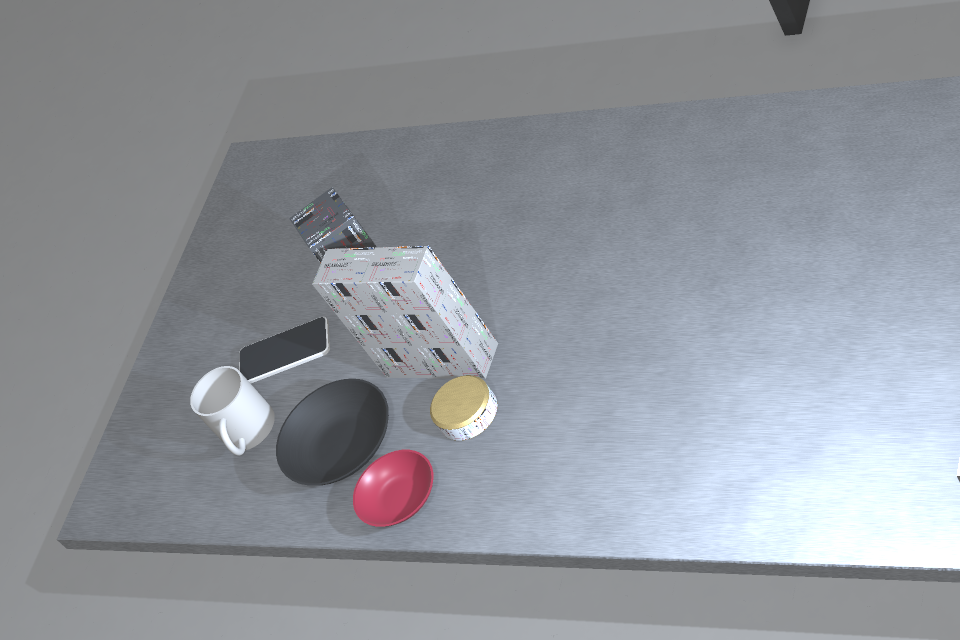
Query: Find the distance between point (355, 279) and the camera. Report lengths in metres.
Result: About 2.51 meters
Query: Camera distance of point (185, 623) (metres)?
Result: About 3.46 meters
Query: Answer this for the image: point (759, 502) closer to the camera than the mug at (232, 409)?
Result: Yes
Query: is the phone at (285, 350) behind point (115, 635) depth-wise
Result: No
Query: Does the camera see point (265, 363) from a shorter distance than point (861, 376)?
Result: No
Query: How far off is the bowl at (393, 488) from whoever took this picture (metres)?
Result: About 2.55 meters
Query: Compute the depth of point (428, 323) in camera coordinates. Report lengths in metres.
Result: About 2.53 meters
